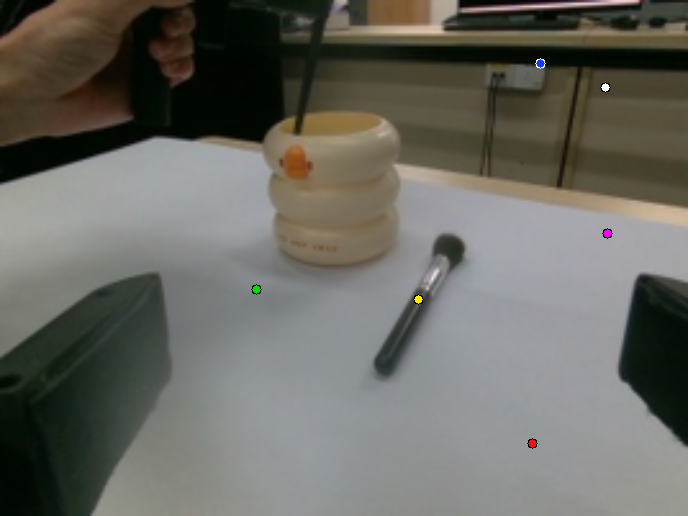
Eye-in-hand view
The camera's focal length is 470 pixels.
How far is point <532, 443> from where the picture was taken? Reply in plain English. Its depth is about 211 millimetres.
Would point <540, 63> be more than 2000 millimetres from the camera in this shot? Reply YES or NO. NO
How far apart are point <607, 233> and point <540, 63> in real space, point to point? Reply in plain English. roughly 832 millimetres
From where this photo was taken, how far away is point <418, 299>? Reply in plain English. I'd estimate 298 millimetres.
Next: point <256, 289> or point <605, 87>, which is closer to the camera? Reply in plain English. I'd say point <256, 289>.
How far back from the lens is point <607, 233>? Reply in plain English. Approximately 387 millimetres.
